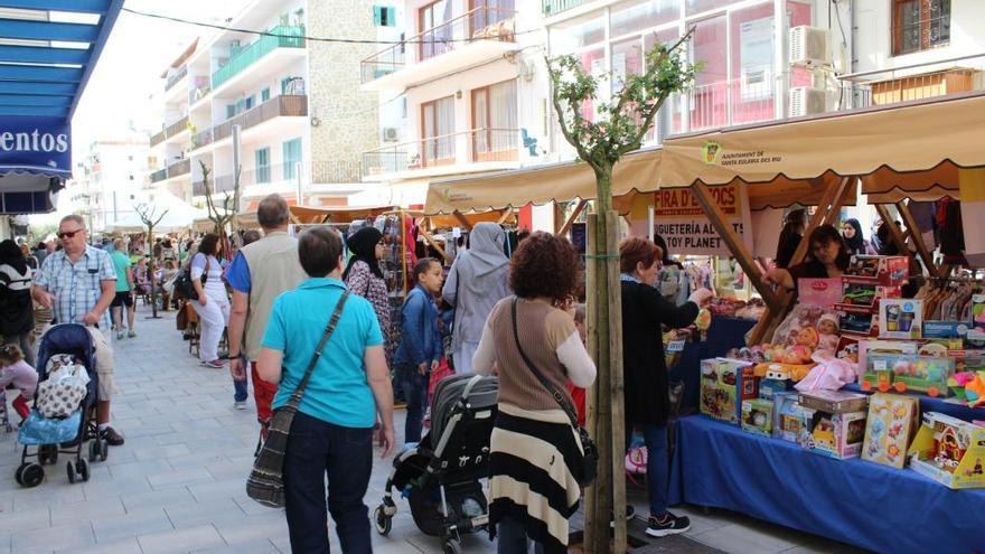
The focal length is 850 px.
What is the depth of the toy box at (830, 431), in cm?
466.4
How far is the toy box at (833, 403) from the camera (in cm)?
473.0
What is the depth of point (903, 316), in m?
5.027
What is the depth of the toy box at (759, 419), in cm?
515.2
